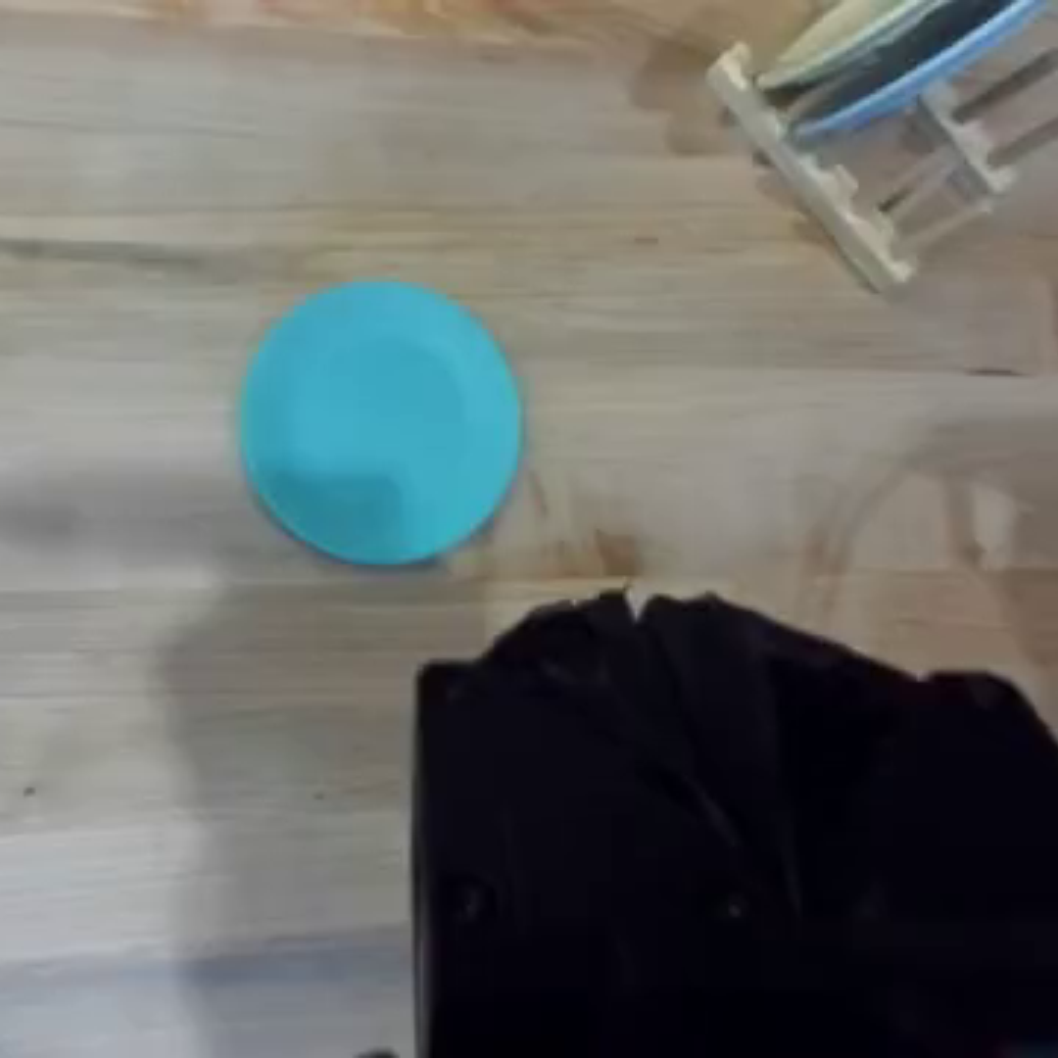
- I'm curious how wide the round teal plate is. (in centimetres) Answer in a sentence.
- The true width of the round teal plate is 11.7 cm.
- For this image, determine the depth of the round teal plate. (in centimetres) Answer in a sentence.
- The round teal plate is at a depth of 43.5 cm.
